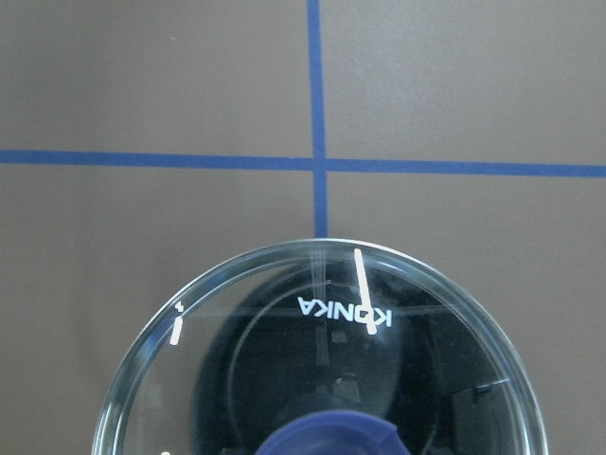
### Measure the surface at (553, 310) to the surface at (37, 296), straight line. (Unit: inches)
approximately 15.0 inches

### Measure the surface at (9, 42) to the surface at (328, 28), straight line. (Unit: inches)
approximately 9.6 inches

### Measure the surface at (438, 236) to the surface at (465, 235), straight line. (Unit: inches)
approximately 0.8 inches

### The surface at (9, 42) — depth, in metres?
approximately 0.329 metres

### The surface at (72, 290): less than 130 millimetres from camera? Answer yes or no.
no

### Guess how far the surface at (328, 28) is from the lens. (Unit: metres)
approximately 0.353 metres

